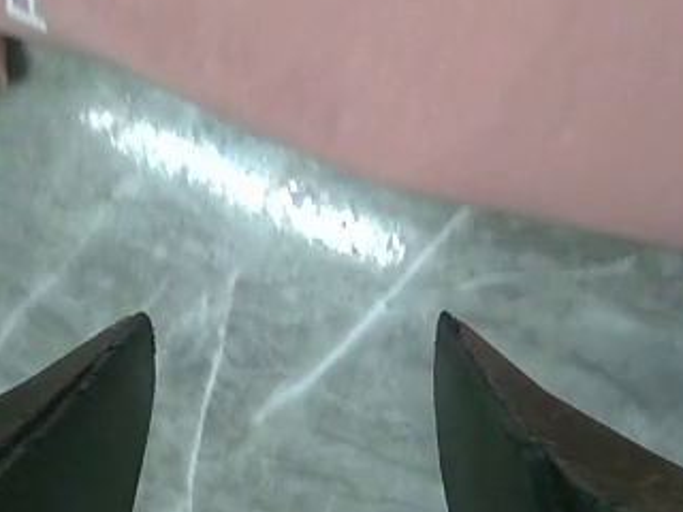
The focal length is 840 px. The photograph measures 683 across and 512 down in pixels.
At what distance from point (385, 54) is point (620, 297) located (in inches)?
3.43

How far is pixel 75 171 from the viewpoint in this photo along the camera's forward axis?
0.260m

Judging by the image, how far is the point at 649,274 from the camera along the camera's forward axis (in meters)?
0.212

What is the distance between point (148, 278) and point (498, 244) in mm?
108

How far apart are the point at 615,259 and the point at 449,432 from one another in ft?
0.331

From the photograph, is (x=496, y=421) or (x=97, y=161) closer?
(x=496, y=421)

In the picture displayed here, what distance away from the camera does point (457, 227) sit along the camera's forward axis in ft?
0.739

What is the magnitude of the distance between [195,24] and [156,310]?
8.8 cm

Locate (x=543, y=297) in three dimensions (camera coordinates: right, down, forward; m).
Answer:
(0.053, 0.011, 0.221)

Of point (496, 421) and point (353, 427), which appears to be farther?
point (353, 427)

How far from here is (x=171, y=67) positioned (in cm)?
23.0

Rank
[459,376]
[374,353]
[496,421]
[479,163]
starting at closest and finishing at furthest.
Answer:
[496,421]
[459,376]
[479,163]
[374,353]

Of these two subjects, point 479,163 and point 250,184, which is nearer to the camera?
point 479,163

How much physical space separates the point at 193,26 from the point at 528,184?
10.0cm

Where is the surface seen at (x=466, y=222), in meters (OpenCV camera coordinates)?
(0.033, -0.009, 0.224)

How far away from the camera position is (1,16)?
0.228 meters

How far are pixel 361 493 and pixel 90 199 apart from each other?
0.122m

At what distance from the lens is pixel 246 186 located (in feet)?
0.796

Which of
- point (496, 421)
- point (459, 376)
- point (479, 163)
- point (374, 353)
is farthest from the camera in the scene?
point (374, 353)

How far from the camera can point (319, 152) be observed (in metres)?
0.227

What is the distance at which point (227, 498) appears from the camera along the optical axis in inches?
10.43

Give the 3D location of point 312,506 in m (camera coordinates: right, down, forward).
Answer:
(-0.009, 0.076, 0.256)

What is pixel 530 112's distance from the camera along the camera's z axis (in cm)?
20.8
